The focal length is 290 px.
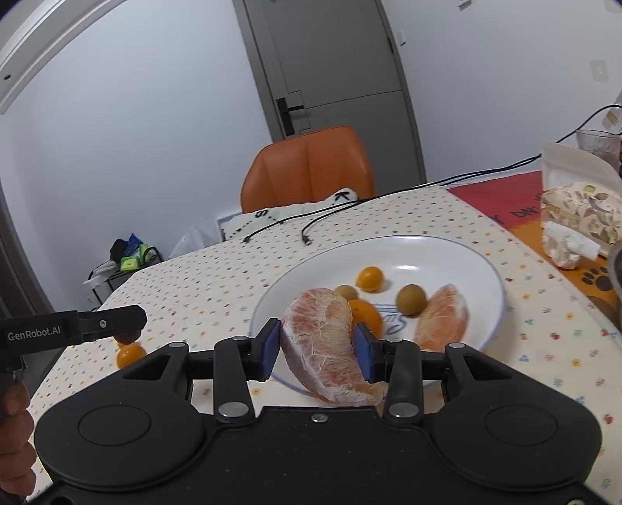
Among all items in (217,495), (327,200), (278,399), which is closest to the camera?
(217,495)

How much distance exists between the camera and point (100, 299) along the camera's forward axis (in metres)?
1.771

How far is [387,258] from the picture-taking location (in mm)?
299

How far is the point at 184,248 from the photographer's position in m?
1.579

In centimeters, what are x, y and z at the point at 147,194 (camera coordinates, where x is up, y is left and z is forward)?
(41.6, 115.3, 166.3)

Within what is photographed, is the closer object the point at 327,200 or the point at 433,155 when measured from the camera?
the point at 327,200

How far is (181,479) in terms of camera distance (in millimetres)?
34

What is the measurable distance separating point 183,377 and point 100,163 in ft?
7.187

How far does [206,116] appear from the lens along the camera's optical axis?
151.0 centimetres

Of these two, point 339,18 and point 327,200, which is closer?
point 327,200

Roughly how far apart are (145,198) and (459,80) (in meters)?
1.933

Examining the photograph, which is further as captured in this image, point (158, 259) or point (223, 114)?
point (158, 259)

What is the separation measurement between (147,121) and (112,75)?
0.501 meters

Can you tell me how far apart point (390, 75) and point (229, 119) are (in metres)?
0.998

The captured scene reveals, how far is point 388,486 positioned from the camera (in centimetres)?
3.6

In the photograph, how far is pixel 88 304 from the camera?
77.00 inches

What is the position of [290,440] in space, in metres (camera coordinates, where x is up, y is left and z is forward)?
(-0.036, 0.006, 0.048)

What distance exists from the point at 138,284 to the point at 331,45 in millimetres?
1620

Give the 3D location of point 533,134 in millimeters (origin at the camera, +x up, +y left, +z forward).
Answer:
(387, -674, 677)

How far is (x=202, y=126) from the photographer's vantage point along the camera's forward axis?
60.30 inches

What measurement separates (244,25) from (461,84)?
1.267 meters

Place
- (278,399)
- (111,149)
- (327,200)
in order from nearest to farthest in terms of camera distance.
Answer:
(278,399) < (327,200) < (111,149)

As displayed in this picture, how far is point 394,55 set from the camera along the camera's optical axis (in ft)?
4.629
